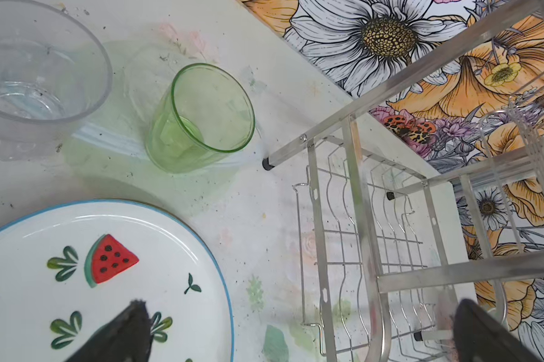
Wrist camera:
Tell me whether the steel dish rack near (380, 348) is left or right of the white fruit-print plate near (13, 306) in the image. right
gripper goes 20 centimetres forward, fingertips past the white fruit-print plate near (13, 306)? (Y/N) Y.
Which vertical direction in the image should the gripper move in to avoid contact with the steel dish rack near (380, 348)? up
